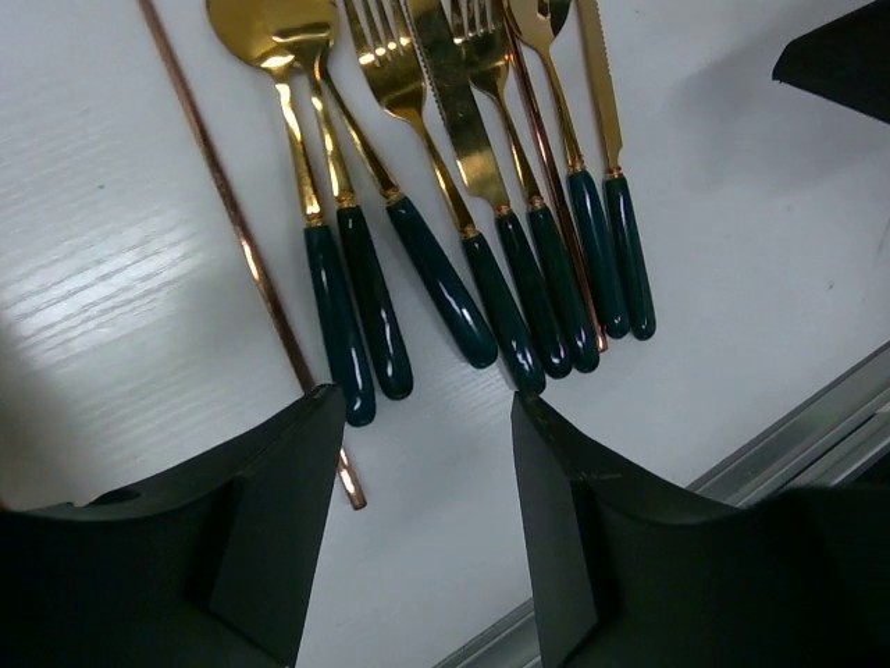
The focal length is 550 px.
If I tell someone standing where the camera is to look left of the spoon at pixel x=237, y=20 to find the fork at pixel x=480, y=35, is that correct advice?
no
When a scanner sweeps this picture from top to bottom, does it reach the fork at pixel x=480, y=35 earlier than the thin copper-brown stick at pixel x=351, y=483?
yes
From the camera's view, does putting your hand on the right side of the spoon at pixel x=237, y=20 and pushing move the spoon at pixel x=237, y=20 toward the fork at pixel x=480, y=35?
no
